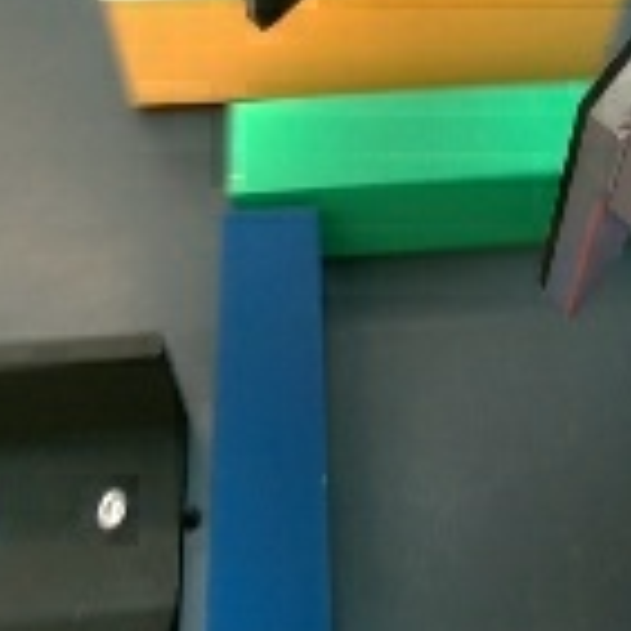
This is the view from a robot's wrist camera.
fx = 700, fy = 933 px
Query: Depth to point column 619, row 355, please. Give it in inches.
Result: About 11.1 inches
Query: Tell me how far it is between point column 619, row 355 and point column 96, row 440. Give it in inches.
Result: About 8.2 inches
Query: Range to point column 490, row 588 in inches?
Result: About 9.8 inches
